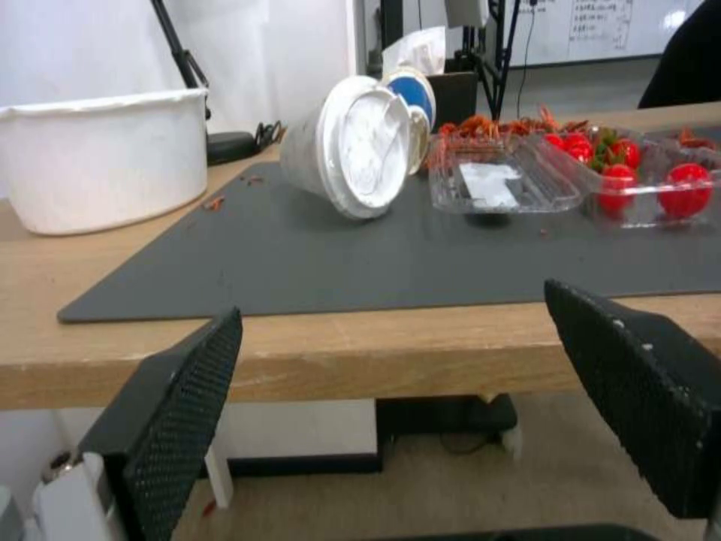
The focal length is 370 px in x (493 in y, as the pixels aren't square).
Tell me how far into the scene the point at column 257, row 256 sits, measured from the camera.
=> 28 cm
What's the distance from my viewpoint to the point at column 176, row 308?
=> 23 cm
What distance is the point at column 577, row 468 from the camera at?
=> 106 cm
